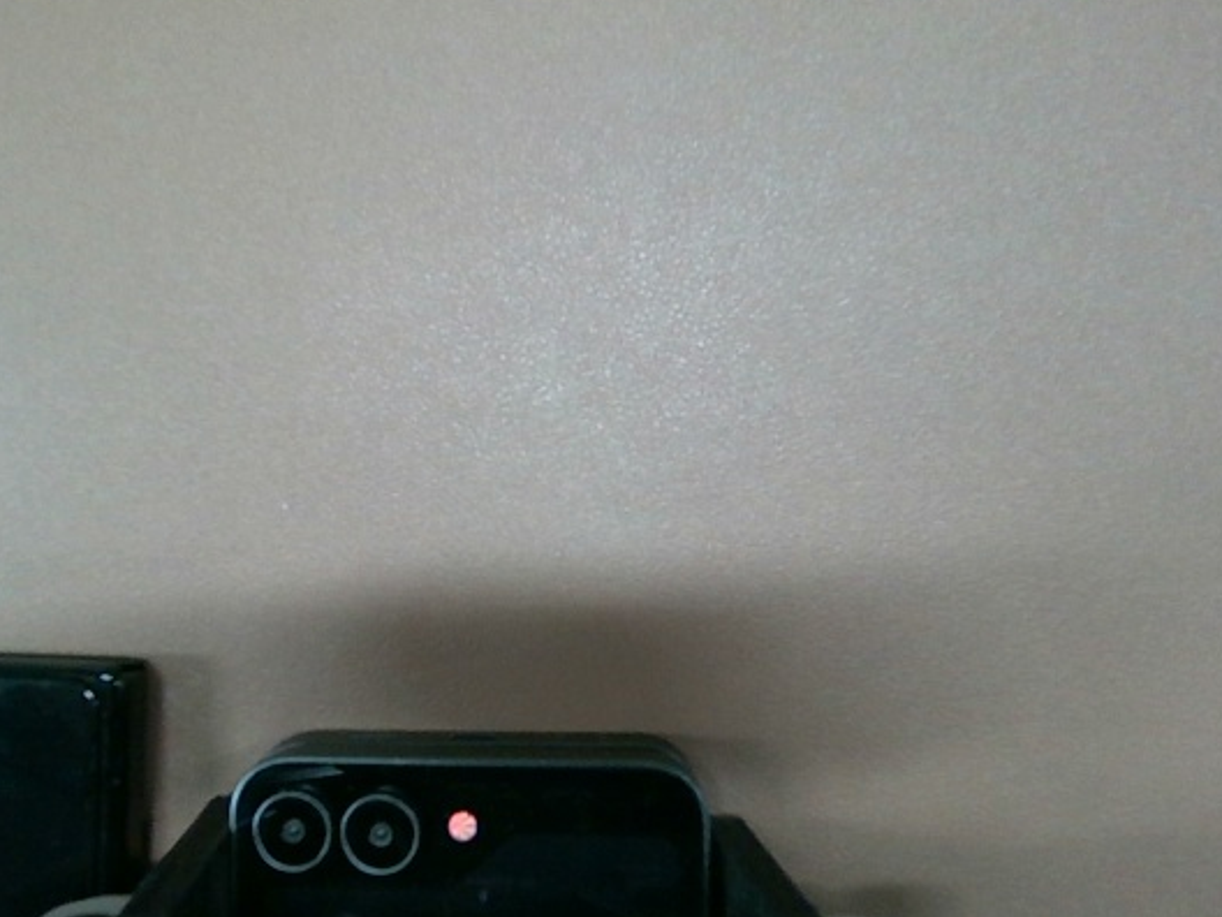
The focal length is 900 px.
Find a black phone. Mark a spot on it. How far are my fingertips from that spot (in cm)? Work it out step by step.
Where the fingertips would meet: pixel (483, 833), depth ≈ 16.4 cm
Black phone: pixel (452, 883), depth ≈ 12.9 cm
Ahead = object depth - fingertip depth = 12.9 - 16.4 = -3.5 cm
Right of the fingertips ≈ -0.2 cm
Down from the fingertips ≈ -0.6 cm
Total distance = √(ahead² + right² + down²) = √((-3.5)² + (-0.2)² + (-0.6)²) = 3.6 cm
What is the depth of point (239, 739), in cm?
15.0
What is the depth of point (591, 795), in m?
0.13
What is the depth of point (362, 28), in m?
0.15
